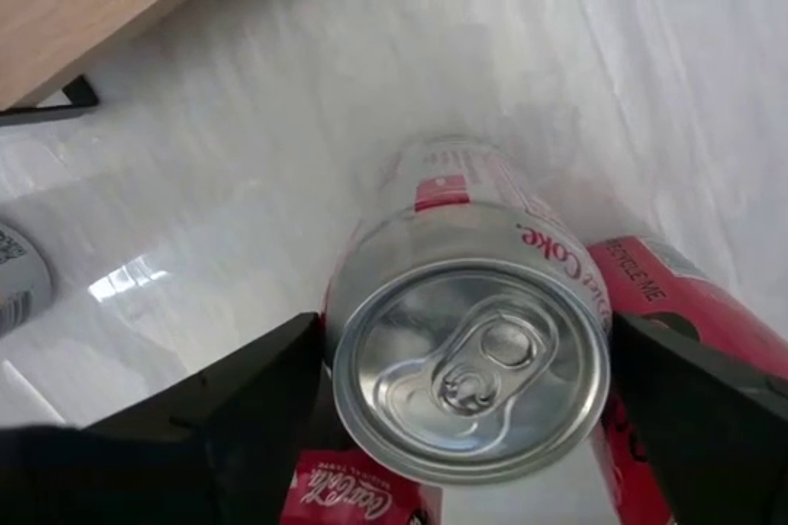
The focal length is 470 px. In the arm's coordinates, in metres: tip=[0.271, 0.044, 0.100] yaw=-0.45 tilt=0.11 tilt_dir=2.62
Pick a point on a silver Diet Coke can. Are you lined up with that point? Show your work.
Silver Diet Coke can: pixel (469, 363)
Where the gripper would land: (466, 340)
Offset right in the image ≈ 0.000 m
Offset up in the image ≈ 0.004 m
Image right, in the arm's axes = (cos(yaw), sin(yaw)) = (cos(-0.45), sin(-0.45)) = (0.900, -0.435)
Image up, in the arm's axes = (-sin(yaw), cos(yaw)) = (0.435, 0.900)
Move = offset right · image right + offset up · image up = 0.000 · (0.900, -0.435) + 0.004 · (0.435, 0.900) = (0.002, 0.004) m
Goal = tip + move = (0.271, 0.044) + (0.002, 0.004) = (0.273, 0.048) m
Length of the move = √(0.002² + 0.004²) = 0.004 m
Lined up (within 0.02 m)? 0.004 < 0.02, so yes
